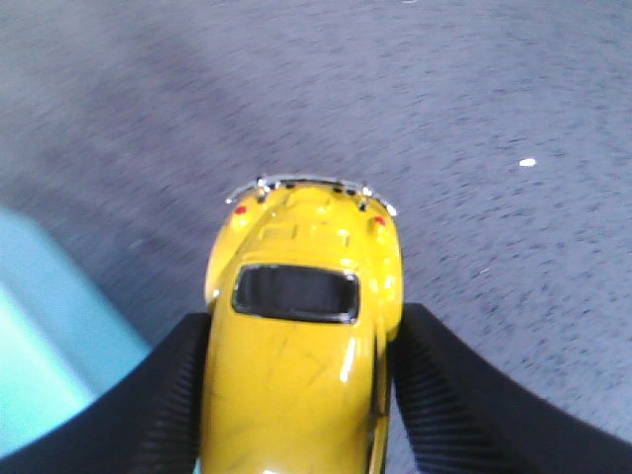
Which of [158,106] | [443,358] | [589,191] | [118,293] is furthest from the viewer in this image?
[158,106]

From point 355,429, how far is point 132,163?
0.269 meters

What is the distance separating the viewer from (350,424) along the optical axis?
3.64 inches

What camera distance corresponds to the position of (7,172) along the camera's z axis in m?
0.331

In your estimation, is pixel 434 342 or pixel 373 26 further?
pixel 373 26

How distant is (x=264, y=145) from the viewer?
0.308 metres

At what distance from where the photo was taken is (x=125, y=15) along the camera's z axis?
34.0 cm

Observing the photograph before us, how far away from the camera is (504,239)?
274mm

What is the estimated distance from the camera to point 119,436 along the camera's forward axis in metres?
0.070

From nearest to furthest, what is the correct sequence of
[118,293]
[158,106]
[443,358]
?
[443,358], [118,293], [158,106]

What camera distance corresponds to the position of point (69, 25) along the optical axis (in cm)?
34.6

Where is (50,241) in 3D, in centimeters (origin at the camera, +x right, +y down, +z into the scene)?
(-17.2, 1.7, 31.7)

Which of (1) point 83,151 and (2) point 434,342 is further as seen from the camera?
(1) point 83,151

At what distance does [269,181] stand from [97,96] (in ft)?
0.448

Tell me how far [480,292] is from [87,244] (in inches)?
9.57

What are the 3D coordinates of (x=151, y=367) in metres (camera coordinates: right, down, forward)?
(-0.030, 0.028, 0.089)

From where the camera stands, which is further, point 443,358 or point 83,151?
point 83,151

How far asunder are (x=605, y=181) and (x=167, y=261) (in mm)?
261

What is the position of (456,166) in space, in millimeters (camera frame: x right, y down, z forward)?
(83, -29, 286)

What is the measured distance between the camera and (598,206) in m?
0.271

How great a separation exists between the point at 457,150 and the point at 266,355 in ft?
0.741

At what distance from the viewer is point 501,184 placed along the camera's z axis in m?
0.281

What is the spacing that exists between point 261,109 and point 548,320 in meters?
0.210
